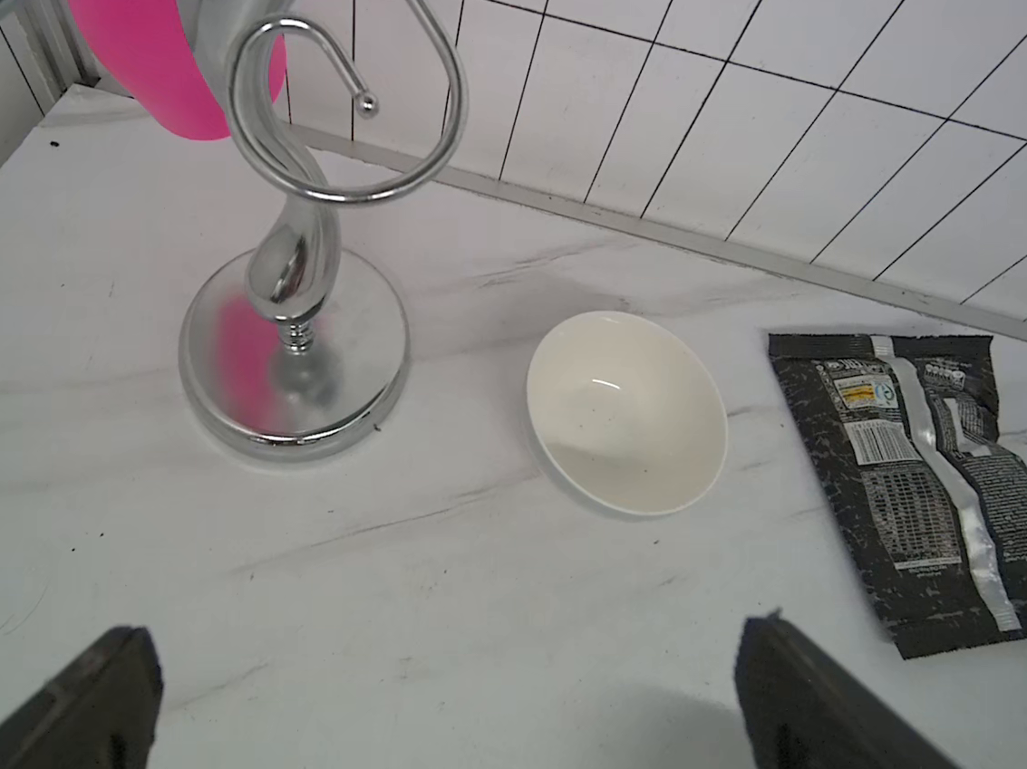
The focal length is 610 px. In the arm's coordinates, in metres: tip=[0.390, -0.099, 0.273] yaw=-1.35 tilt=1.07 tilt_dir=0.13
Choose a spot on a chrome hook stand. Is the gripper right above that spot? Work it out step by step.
Chrome hook stand: pixel (294, 357)
Going straight down, the gripper lands at: (351, 714)
Gap right in the image ≈ -0.049 m
Gap up in the image ≈ 0.180 m
Image right, in the arm's axes = (cos(yaw), sin(yaw)) = (cos(-1.35), sin(-1.35)) = (0.219, -0.976)
Image up, in the arm's axes = (-sin(yaw), cos(yaw)) = (0.976, 0.219)
Move = gap right · image right + gap up · image up = -0.049 · (0.219, -0.976) + 0.180 · (0.976, 0.219) = (0.165, 0.087) m
Target = tip + move = (0.390, -0.099) + (0.165, 0.087) = (0.555, -0.012) m
Length of the move = √(0.165² + 0.087²) = 0.187 m
Lined up (within 0.02 m)? 0.187 ≥ 0.02, so no
